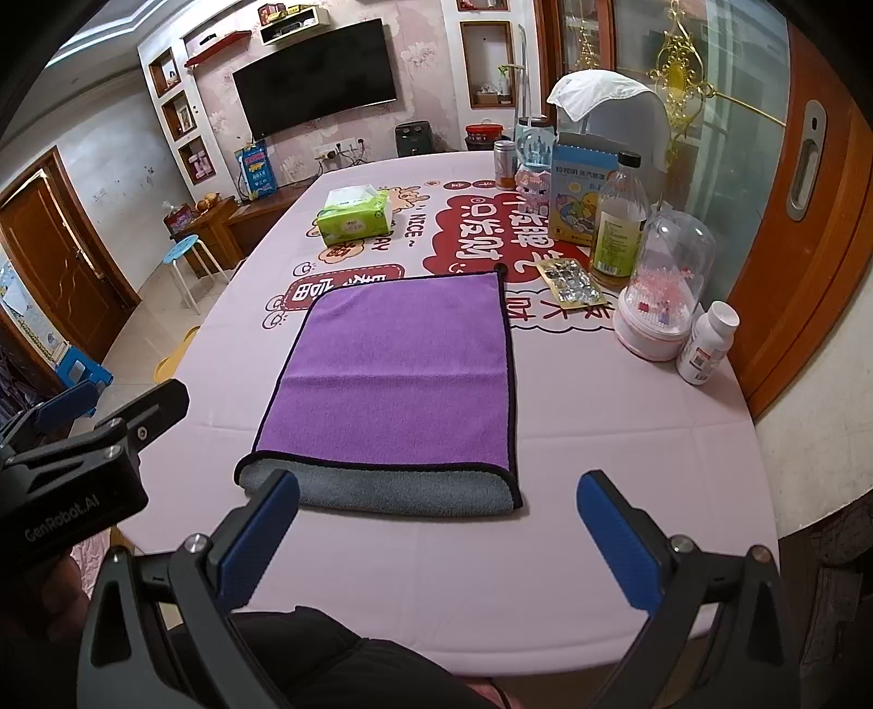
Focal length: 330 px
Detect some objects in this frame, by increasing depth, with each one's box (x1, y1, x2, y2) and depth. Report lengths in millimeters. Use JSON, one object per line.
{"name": "white pill bottle", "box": [676, 301, 739, 386], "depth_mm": 271}
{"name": "clear dome container", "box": [620, 209, 716, 340], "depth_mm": 298}
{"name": "clear bottle with black cap", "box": [590, 152, 651, 290], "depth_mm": 345}
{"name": "purple and gray towel", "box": [235, 272, 522, 517], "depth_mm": 370}
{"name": "blue cardboard box", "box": [549, 133, 618, 247], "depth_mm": 415}
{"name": "green tissue box", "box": [316, 185, 391, 246], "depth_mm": 556}
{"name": "metal can", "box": [494, 140, 516, 190], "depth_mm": 595}
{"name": "blue and white stool", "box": [163, 234, 230, 315], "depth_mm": 1623}
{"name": "black speaker box", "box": [395, 121, 436, 157], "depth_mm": 1655}
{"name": "blue cardboard box", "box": [235, 141, 278, 200], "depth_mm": 1984}

